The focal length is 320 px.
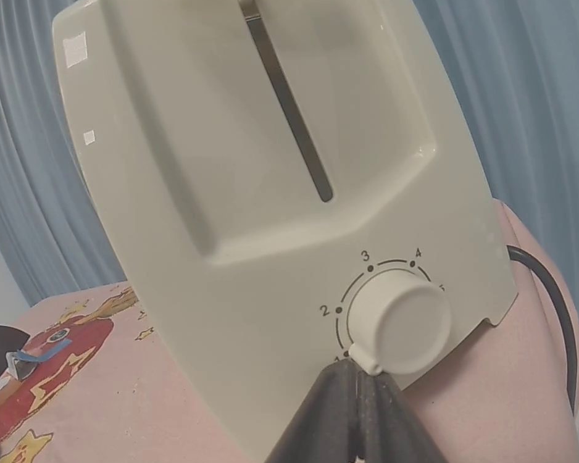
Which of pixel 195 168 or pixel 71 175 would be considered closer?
pixel 195 168

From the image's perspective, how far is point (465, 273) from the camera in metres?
0.100

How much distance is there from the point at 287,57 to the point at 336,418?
0.312 ft

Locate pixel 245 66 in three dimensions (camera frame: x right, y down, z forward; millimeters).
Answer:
(-13, -43, 79)

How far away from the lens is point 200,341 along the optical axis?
3.40 inches

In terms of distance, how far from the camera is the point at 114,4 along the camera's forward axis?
2.77 inches

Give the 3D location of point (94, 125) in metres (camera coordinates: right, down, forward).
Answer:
(-0.049, -0.025, 0.073)

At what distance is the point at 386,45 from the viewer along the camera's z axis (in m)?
0.088

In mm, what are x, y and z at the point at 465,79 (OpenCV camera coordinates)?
(367, -327, 571)

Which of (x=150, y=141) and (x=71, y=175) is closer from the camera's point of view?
(x=150, y=141)

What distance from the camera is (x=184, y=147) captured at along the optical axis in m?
0.078

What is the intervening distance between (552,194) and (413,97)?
30.68 inches

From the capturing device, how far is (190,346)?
0.284 feet

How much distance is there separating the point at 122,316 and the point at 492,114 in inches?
29.92

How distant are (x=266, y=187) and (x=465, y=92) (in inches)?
27.43

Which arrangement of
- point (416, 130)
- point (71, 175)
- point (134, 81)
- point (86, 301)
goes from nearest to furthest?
point (134, 81) < point (416, 130) < point (86, 301) < point (71, 175)

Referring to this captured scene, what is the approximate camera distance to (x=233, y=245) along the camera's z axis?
86 mm

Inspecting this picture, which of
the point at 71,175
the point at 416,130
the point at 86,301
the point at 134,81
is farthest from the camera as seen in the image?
the point at 71,175

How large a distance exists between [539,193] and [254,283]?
2.635ft

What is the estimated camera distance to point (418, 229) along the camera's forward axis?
9.3 cm

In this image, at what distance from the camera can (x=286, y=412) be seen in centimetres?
9.3

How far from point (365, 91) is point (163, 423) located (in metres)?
0.182

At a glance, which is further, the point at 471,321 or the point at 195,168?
the point at 471,321
